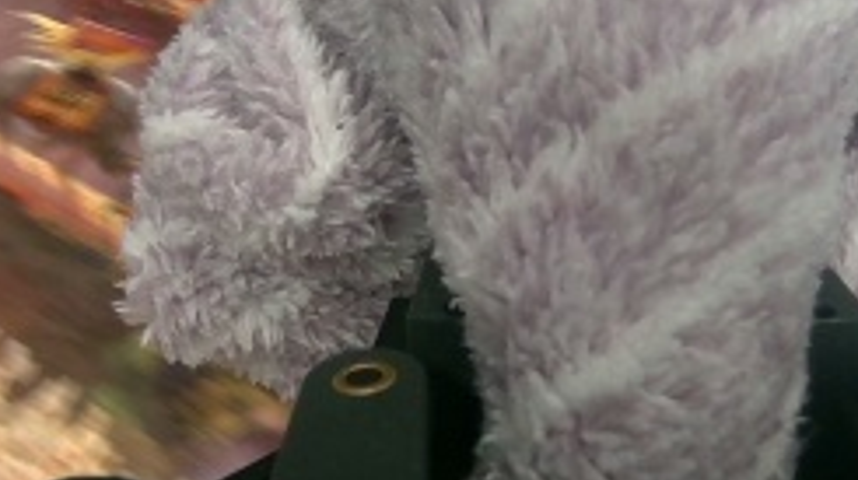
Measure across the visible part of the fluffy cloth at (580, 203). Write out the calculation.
Real span ≈ 6.9 cm
Opposite edges: (143, 105), (826, 258)
Span in the image = √((826 - 143)² + (258 - 105)²) = 700 px
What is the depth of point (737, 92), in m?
0.06
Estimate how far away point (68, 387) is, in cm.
10.8
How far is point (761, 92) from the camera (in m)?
0.06
